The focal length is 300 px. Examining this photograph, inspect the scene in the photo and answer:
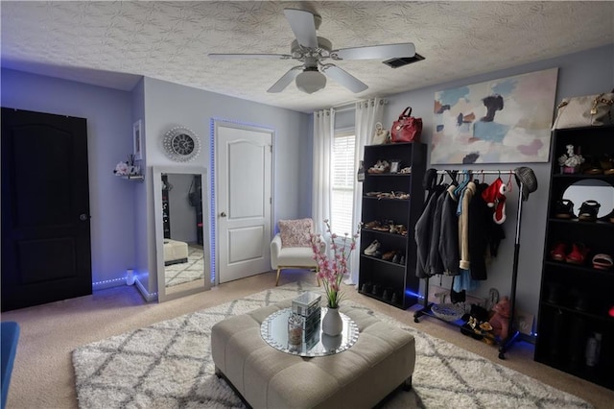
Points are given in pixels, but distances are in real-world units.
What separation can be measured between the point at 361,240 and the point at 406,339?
1828 mm

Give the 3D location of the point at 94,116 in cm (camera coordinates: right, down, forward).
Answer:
(-247, -102, 346)

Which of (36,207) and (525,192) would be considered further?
(36,207)

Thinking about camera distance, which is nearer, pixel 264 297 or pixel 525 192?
pixel 525 192

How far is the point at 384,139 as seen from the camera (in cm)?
340

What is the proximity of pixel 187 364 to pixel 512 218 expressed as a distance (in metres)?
3.00

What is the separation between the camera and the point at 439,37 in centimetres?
213

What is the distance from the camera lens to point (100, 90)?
347 cm

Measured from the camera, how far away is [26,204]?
3090 mm

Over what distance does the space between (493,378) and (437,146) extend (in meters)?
2.14

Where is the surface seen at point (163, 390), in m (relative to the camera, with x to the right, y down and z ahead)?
(-0.94, 1.21, 1.95)

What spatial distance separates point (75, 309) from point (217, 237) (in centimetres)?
162

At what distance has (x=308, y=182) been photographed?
481cm

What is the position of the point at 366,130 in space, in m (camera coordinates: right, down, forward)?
(0.74, -0.94, 3.76)

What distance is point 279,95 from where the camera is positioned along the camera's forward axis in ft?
12.1

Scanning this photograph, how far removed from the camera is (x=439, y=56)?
96.5 inches

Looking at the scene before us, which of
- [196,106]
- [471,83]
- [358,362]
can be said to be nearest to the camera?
[358,362]

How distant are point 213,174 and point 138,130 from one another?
0.95 meters

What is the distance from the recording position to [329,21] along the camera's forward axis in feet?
6.30

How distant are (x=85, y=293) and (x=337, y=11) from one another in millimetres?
3910

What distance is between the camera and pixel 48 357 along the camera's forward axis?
7.47ft

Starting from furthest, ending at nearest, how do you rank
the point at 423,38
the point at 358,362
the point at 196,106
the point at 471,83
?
1. the point at 196,106
2. the point at 471,83
3. the point at 423,38
4. the point at 358,362

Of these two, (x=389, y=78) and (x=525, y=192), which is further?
(x=389, y=78)
